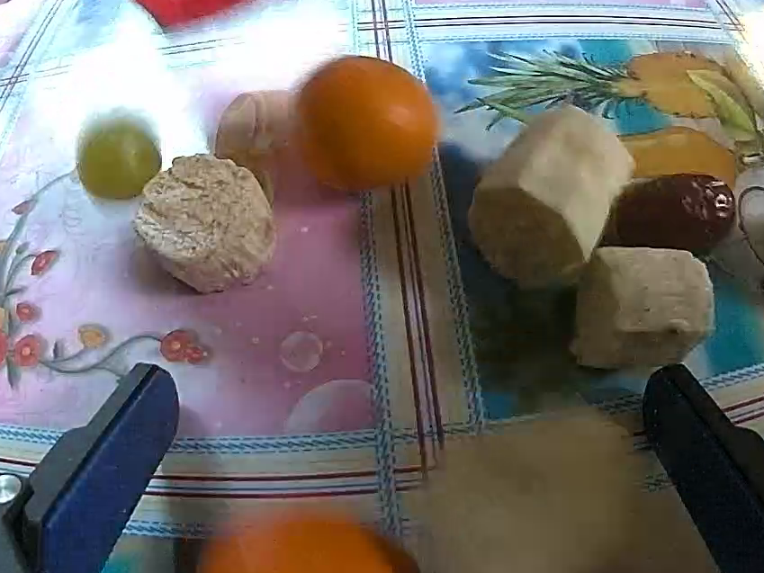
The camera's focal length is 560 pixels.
<question>Horizontally speaking, is the pale sugarcane chunk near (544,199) between the orange near (364,118) and the left edge of the image?</question>
<answer>No</answer>
<question>Someone directly in front of the camera, looking back at it, wants to face the pale sugarcane chunk. Should they turn right or left?</question>
<answer>Left</answer>
<question>Say someone nudges the green grape near (120,158) straight toward the middle of the picture. Would it slide left or right?</question>
<answer>Right</answer>
